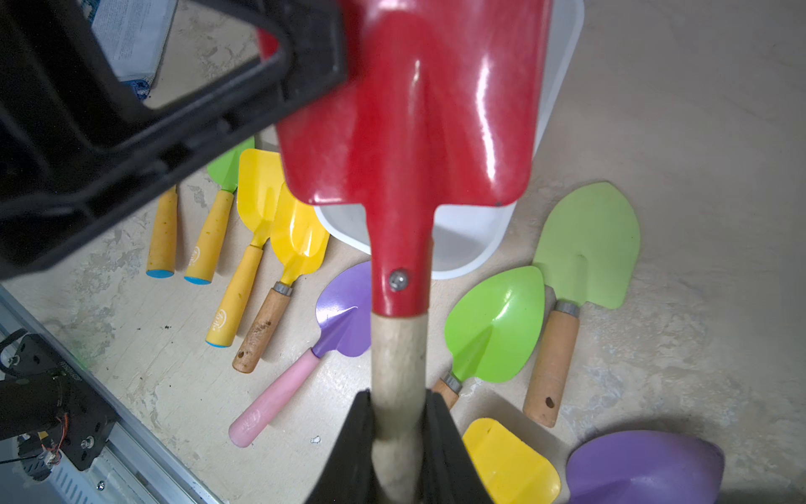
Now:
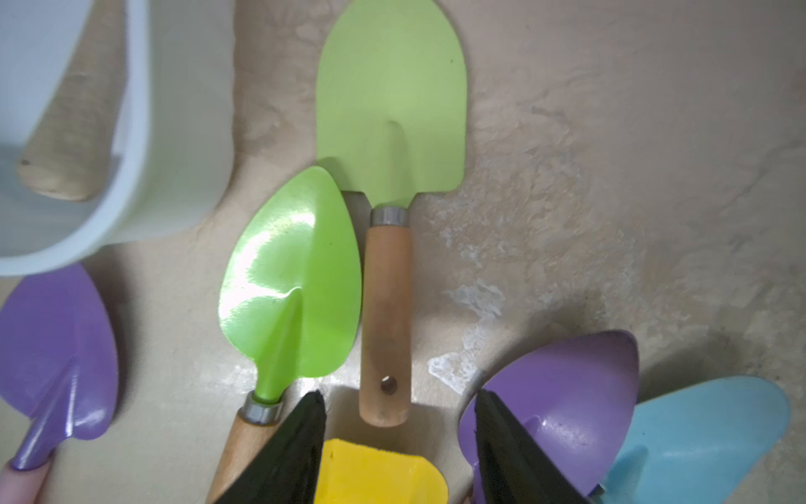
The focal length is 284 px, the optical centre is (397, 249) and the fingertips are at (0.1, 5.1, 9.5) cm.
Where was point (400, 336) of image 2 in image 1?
[562, 379]
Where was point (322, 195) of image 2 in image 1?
[532, 282]
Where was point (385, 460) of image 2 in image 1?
[525, 450]
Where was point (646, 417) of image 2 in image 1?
out of view
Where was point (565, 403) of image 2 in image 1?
[655, 479]
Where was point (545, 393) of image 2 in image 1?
[642, 464]
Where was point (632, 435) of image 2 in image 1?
out of view
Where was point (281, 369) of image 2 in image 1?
[470, 366]
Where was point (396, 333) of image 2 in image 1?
[560, 376]
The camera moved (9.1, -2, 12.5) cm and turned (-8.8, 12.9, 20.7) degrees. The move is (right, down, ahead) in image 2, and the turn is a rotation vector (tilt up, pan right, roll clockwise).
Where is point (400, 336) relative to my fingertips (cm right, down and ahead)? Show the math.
Match in image 1: (562, 379)
Lens distortion: small
With the camera's turn undone = (562, 379) rotated by (8.8, -12.9, -20.7) degrees = (504, 274)
Disparity in x = 504 - 400 = 104 px
Pixels from centre = 504 - 397 = 107 px
Depth = (focal length * move right - pixels from centre * move ahead) / disparity = (284 * 9.1 - 107 * 12.5) / 104 = (2584.4 - 1337.5) / 104 = 1246.9 / 104 = 12.0 cm
Right of the camera ~ 0.1 cm
Down from the camera ~ 3.4 cm
From the fingertips = (right, down, depth) - fingertips = (0.1, 3.4, 12.0) - (0.1, 5.1, 9.5) = (0.0, -1.7, 2.5) cm
Between the fingers? no
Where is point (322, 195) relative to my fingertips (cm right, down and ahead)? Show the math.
Match in image 1: (532, 282)
Lens distortion: small
With the camera's turn undone = (532, 282) rotated by (8.8, -12.9, -20.7) degrees = (457, 203)
Disparity in x = 457 - 322 = 135 px
Pixels from centre = 457 - 397 = 60 px
Depth = (focal length * move right - pixels from centre * move ahead) / disparity = (284 * 9.1 - 60 * 12.5) / 135 = (2584.4 - 750) / 135 = 1834.4 / 135 = 13.6 cm
Right of the camera ~ -3.6 cm
Down from the camera ~ -2.4 cm
From the fingertips = (right, down, depth) - fingertips = (-3.6, -2.4, 13.6) - (0.1, 5.1, 9.5) = (-3.7, -7.5, 4.1) cm
Between the fingers? no
